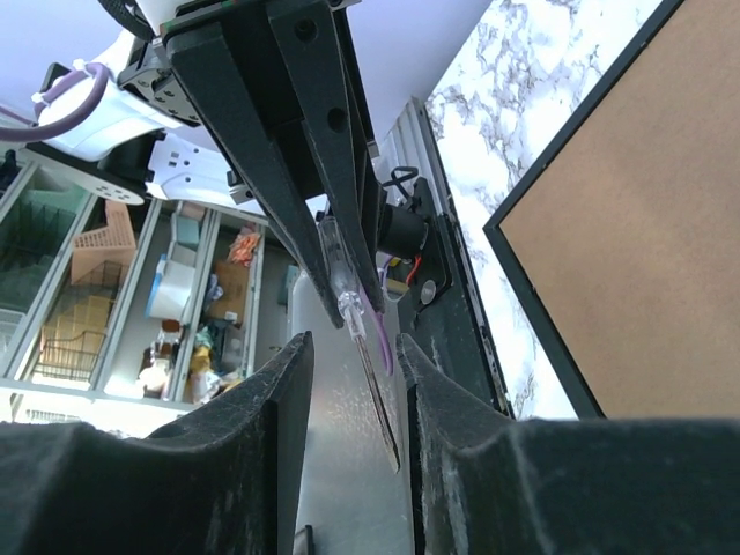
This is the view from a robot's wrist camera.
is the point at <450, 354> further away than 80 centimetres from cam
nope
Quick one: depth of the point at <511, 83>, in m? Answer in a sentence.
The z-distance from the camera to the point at <511, 83> is 0.516 metres.
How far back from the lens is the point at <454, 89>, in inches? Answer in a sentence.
The estimated depth of the point at <454, 89> from the camera is 25.0 inches.
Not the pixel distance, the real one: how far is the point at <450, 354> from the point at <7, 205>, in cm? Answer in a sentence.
Between the point at <450, 354> and the point at <7, 205>, the distance is 246.0 centimetres.
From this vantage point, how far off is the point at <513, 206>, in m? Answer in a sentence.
Measured from the camera, the point at <513, 206> is 0.443 metres away.
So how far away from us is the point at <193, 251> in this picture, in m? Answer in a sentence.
From the lens, the point at <193, 251> is about 2.516 metres away.
